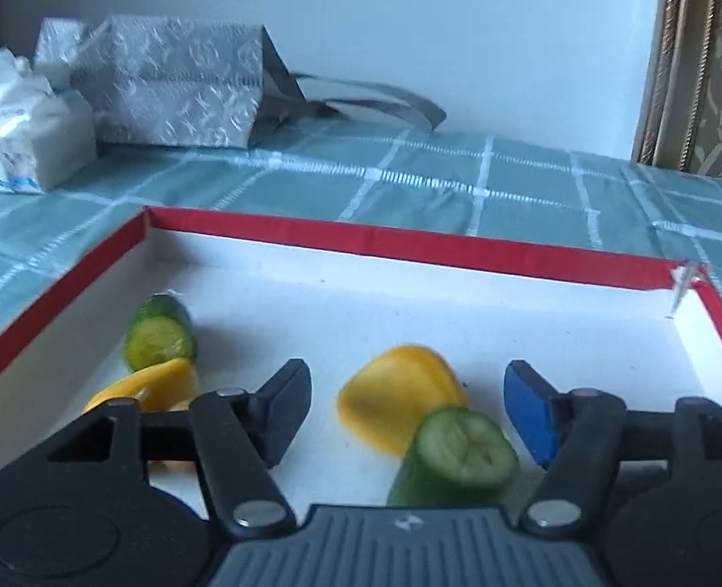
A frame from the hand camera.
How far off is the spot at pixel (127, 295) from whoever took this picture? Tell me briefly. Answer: Looks like 0.254 m.
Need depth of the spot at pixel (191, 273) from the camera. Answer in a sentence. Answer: The spot at pixel (191, 273) sits about 0.275 m away.
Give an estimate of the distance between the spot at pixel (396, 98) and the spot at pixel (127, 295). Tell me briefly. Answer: About 0.363 m apart.
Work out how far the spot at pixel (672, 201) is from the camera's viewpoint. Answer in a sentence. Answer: Its depth is about 0.406 m.
